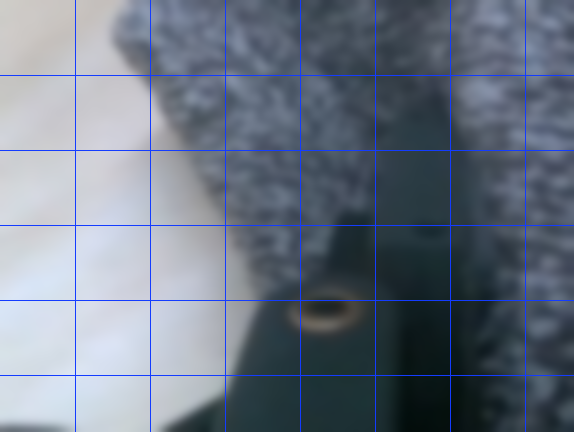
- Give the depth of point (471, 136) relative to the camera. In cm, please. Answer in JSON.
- {"value_cm": 9}
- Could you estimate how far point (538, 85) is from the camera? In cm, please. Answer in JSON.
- {"value_cm": 8}
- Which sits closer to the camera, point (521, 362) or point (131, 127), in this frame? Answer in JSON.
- {"value": "point (521, 362)"}
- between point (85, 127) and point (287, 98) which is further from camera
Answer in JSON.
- {"value": "point (85, 127)"}
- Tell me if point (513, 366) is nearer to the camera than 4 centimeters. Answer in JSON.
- {"value": false}
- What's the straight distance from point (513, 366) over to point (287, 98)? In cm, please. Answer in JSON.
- {"value_cm": 5}
